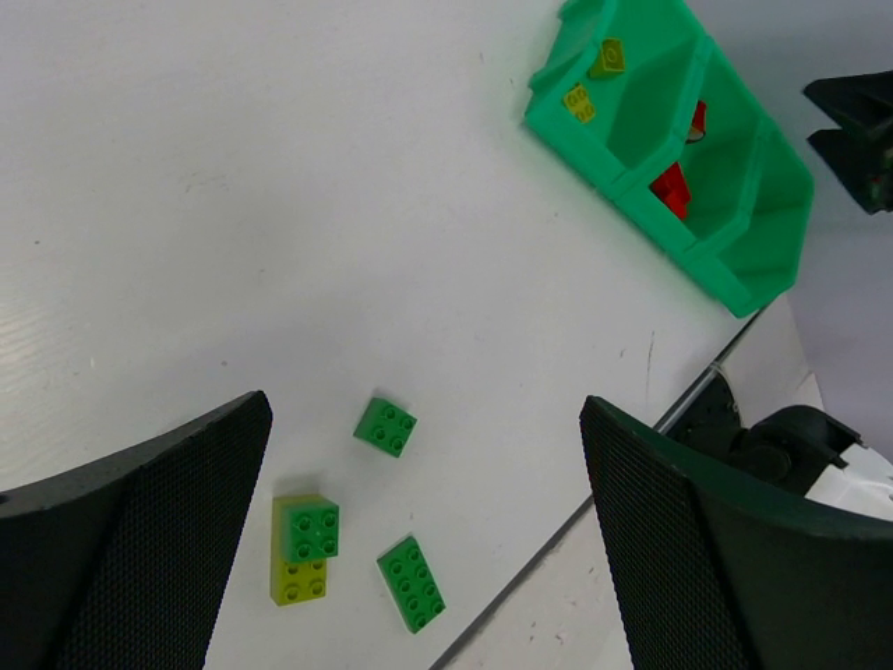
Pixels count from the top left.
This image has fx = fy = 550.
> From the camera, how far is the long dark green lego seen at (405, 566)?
I'd say 39.9 centimetres.
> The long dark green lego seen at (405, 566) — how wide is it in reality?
roughly 3.2 centimetres
